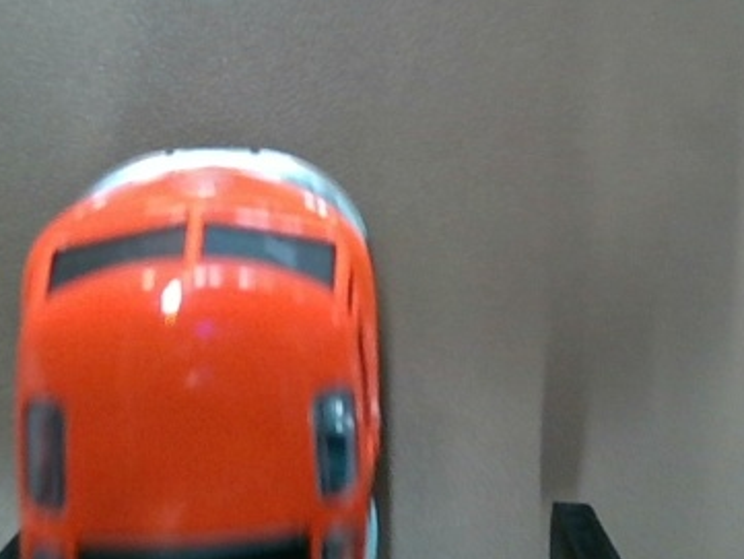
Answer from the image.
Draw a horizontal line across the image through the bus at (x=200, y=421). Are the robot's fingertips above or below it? below
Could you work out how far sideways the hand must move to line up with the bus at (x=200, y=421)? left by 0.5 in
